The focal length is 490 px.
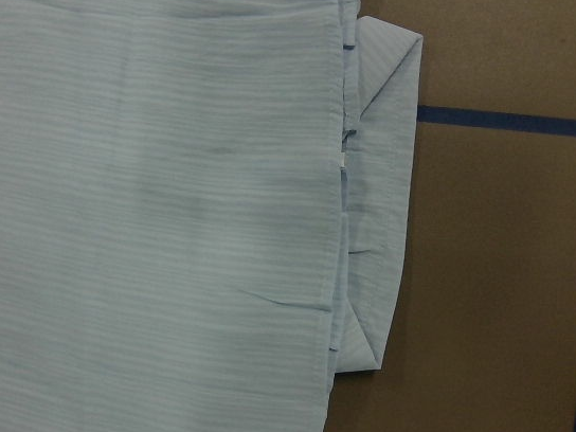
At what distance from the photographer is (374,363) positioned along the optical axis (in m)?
0.284

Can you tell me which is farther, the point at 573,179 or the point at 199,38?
the point at 199,38

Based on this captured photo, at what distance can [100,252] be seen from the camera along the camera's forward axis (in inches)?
12.39

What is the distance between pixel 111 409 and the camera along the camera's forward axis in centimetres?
30.5

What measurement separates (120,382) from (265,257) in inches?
4.75

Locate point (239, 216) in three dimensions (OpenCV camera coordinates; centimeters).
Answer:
(-3.0, 0.0, 30.5)

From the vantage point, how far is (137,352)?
306mm

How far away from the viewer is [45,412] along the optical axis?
0.310 meters

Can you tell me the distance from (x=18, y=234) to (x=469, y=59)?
0.311 m

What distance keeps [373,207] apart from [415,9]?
0.415ft

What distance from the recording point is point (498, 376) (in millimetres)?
285

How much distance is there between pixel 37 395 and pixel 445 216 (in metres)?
0.280

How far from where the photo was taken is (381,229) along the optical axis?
29.5 cm

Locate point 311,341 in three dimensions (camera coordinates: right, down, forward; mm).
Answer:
(14, 73, 289)

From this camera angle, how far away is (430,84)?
300 millimetres

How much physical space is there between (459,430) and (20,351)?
0.276 metres

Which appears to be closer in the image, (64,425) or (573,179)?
(573,179)

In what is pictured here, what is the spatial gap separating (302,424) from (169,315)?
0.103m

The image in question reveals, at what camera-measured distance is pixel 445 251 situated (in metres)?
0.293

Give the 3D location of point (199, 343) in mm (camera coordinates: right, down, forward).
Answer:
(-55, 79, 302)
